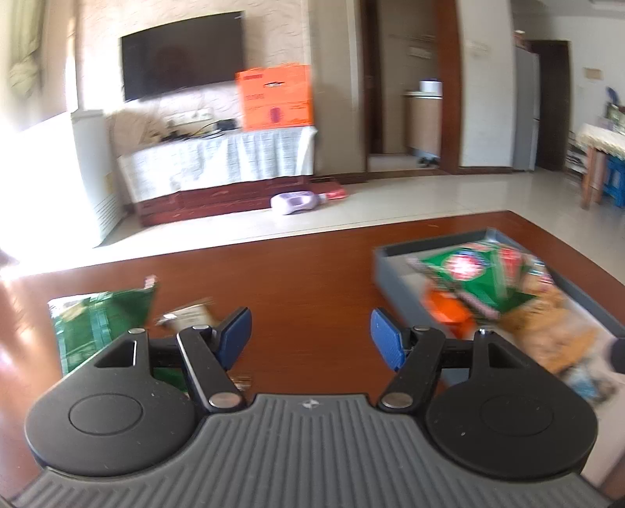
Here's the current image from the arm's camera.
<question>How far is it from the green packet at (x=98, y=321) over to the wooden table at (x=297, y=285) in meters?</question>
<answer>0.21 m</answer>
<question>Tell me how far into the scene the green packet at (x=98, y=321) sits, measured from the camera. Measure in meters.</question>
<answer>0.15 m</answer>
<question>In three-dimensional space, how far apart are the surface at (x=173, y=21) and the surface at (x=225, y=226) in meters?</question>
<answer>1.58 m</answer>
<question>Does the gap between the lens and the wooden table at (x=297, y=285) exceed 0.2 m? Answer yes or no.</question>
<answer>Yes</answer>
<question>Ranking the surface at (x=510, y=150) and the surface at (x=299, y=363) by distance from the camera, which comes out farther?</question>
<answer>The surface at (x=510, y=150)</answer>
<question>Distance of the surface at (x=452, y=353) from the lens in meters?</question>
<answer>0.08 m</answer>
